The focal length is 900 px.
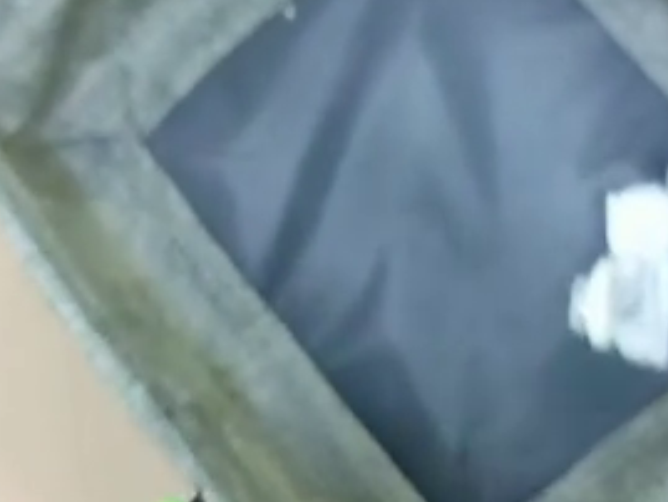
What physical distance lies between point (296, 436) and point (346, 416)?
0.064 feet

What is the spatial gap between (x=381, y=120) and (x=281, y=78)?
4.3cm

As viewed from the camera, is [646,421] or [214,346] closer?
[646,421]

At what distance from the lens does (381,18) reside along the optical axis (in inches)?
13.25

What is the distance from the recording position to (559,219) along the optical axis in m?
0.312

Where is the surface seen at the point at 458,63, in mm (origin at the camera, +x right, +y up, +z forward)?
(45, 69, 327)

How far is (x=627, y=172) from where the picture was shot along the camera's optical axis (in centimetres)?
30.6

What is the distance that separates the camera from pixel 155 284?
1.128 feet

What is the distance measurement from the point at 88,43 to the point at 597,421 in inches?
9.14

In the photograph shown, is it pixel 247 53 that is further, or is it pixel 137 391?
pixel 247 53

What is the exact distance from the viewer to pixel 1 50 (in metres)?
0.306

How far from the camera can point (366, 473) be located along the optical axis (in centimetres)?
31.9

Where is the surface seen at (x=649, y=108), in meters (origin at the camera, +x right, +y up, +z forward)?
(0.110, 0.051, 0.305)

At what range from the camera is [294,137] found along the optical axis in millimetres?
342

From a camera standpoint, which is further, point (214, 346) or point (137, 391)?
point (214, 346)

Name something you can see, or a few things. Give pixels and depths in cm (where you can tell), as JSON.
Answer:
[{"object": "basket", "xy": [172, 381]}, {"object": "paper ball", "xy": [659, 257], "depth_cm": 29.8}]

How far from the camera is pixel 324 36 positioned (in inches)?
13.47

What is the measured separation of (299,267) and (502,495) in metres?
0.111
